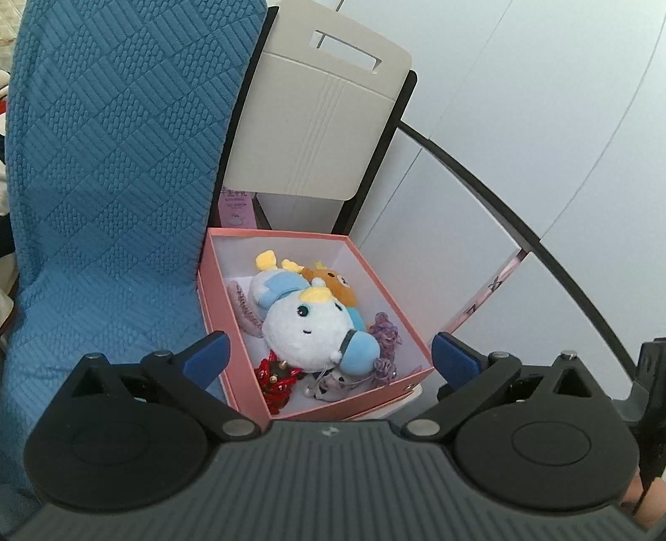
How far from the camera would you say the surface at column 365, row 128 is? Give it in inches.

22.8 inches

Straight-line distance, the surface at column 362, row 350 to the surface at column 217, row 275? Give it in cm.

23.9 centimeters

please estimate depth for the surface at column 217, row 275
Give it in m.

0.452 meters

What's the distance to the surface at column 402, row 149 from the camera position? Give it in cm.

74.7 centimeters

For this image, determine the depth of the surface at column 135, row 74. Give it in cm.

29.8 centimeters

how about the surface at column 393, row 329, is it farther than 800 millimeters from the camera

no

